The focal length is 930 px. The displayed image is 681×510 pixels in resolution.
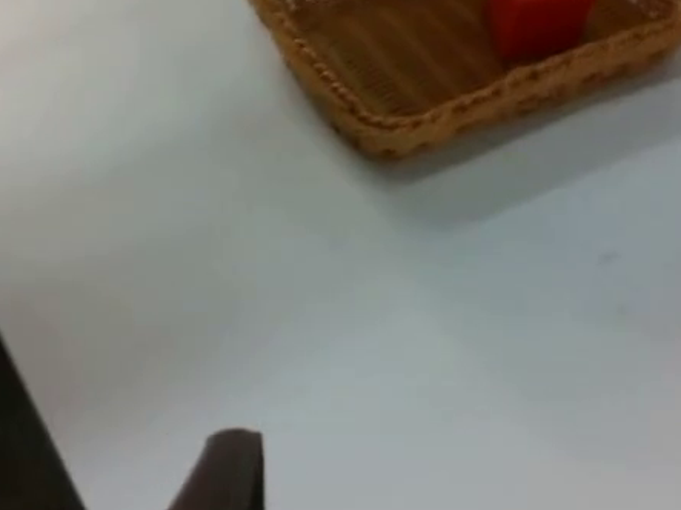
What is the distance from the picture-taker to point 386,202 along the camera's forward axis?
0.56 metres

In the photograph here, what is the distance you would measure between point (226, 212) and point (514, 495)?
22.6cm

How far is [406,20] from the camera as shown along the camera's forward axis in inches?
25.32

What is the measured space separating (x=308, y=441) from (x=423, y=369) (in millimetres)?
73

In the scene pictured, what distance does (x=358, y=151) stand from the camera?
586 millimetres

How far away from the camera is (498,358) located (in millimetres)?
496

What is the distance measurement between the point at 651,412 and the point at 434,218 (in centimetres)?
15.8

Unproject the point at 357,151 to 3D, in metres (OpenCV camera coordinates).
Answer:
(0.011, -0.065, 0.586)

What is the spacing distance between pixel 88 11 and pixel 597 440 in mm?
448

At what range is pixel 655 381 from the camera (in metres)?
0.49

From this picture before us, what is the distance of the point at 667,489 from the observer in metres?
0.46

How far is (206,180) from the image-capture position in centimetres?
56.7

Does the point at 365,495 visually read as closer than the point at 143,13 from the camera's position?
Yes

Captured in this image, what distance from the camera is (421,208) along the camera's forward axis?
0.56 metres

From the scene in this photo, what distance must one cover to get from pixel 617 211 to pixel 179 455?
291 millimetres

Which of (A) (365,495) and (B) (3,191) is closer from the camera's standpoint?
(A) (365,495)

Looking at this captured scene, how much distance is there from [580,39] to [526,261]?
0.617 ft

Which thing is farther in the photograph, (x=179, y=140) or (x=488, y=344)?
(x=179, y=140)

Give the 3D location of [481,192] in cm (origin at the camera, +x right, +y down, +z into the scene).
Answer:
(8.5, -3.8, 56.9)

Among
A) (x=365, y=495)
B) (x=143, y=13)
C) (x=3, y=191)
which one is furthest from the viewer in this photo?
(x=143, y=13)

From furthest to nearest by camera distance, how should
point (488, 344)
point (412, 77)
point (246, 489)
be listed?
point (412, 77)
point (488, 344)
point (246, 489)

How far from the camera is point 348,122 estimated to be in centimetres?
52.2

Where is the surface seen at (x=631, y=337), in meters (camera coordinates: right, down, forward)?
(0.153, 0.043, 0.509)
